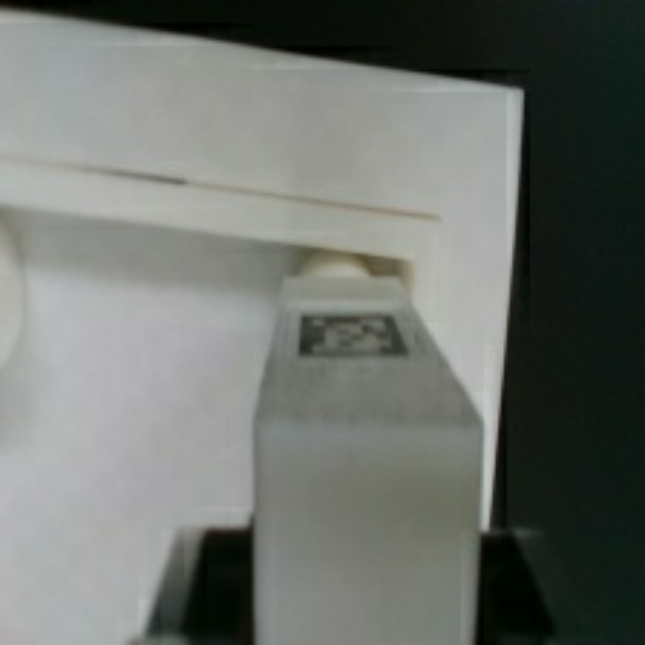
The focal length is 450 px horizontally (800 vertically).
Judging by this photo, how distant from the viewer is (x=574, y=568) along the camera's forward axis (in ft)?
0.541

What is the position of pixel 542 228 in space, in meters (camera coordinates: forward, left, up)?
(0.150, -0.071, 0.016)

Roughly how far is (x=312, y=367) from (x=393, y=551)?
2.0 cm

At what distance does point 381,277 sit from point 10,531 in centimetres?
13.1

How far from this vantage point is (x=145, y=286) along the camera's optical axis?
0.468 feet

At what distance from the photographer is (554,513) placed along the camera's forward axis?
0.162 m

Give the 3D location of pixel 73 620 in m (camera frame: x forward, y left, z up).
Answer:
(0.155, 0.086, -0.058)

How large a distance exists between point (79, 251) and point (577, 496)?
173 millimetres

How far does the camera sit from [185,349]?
0.477 feet

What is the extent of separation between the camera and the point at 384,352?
0.250 ft

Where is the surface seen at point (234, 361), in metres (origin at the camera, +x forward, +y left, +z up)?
(0.147, 0.030, -0.008)

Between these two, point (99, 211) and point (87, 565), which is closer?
point (99, 211)

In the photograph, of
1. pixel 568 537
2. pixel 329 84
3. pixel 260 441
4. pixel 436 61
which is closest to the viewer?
pixel 260 441

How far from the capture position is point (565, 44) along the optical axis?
14.3cm

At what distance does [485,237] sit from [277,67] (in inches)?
2.32

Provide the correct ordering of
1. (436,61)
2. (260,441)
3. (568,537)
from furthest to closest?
(568,537), (436,61), (260,441)

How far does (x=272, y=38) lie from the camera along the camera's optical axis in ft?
0.456

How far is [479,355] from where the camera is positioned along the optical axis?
0.406ft

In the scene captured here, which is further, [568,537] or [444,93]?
[568,537]

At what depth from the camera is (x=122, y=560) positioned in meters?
0.153

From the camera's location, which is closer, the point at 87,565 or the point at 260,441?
the point at 260,441

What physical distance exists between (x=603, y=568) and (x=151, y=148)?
0.560ft

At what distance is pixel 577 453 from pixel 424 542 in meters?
0.125
